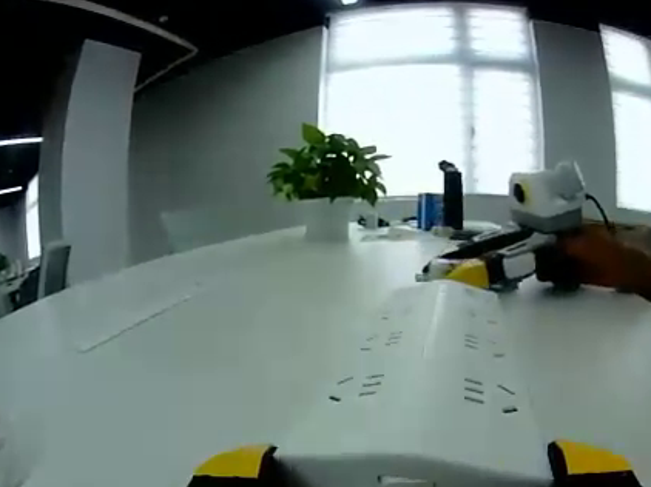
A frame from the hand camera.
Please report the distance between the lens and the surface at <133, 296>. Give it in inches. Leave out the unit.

18.7

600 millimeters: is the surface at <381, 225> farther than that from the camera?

Yep.

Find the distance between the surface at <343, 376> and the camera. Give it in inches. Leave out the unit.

5.0

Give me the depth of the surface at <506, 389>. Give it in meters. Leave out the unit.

0.099

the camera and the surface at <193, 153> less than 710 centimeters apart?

Yep.

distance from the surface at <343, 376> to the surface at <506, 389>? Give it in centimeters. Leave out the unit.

6.6

